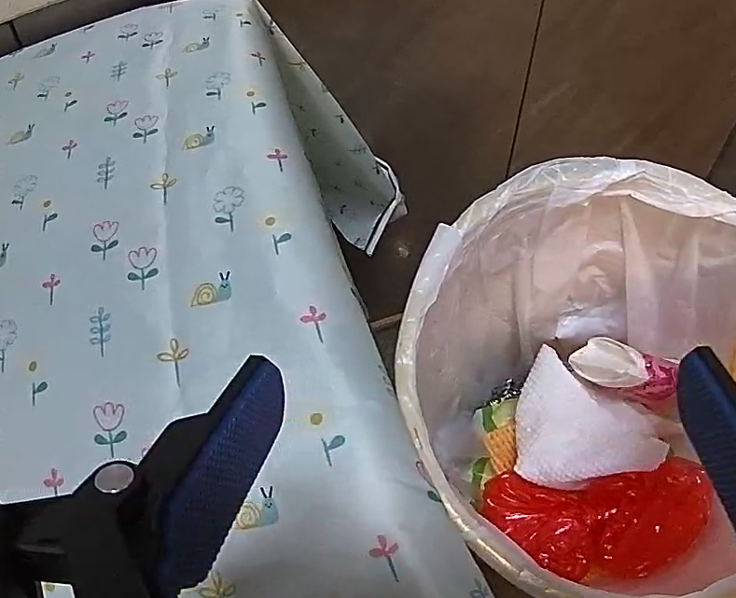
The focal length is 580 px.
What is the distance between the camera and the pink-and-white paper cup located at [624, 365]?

37.2 cm

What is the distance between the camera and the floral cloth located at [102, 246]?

26.7 cm

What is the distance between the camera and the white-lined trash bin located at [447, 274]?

28.3 cm

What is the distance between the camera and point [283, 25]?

46.0 cm

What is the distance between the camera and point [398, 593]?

18.3 cm

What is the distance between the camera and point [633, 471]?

30.2 cm

